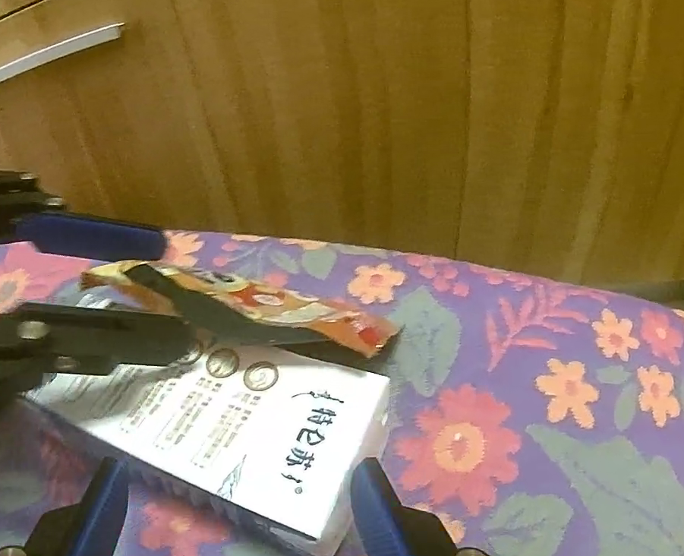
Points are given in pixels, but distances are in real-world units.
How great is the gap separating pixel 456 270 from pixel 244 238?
117 millimetres

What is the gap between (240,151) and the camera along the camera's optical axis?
13.03 inches

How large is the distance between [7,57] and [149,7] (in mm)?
108

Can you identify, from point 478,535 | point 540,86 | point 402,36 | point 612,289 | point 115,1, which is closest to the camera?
point 478,535

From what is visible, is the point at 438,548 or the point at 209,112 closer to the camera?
the point at 438,548

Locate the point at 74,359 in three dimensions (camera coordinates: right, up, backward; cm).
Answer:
(-7.0, -2.0, -10.8)

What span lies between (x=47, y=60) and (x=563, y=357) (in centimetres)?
34.3

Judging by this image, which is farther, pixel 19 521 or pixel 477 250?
pixel 477 250

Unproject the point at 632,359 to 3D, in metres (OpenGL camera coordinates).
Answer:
(0.137, -0.030, -0.185)

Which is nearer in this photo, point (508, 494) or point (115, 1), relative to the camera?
point (508, 494)

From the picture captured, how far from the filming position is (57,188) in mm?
318

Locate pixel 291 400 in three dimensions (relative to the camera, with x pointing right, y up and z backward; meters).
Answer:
(-0.014, -0.035, -0.132)

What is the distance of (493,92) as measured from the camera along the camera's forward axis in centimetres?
32.6

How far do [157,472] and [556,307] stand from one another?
0.185 metres

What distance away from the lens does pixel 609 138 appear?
0.358 m

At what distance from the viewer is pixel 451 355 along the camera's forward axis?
0.191 metres

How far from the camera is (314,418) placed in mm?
127

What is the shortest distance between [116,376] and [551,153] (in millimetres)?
370

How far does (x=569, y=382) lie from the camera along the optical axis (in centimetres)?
17.8

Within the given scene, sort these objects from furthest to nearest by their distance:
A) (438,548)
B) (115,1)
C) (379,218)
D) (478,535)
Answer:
(379,218) → (115,1) → (478,535) → (438,548)

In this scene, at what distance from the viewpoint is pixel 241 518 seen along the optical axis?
4.75 inches

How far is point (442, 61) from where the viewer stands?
1.006 feet

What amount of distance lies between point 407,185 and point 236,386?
27.5cm
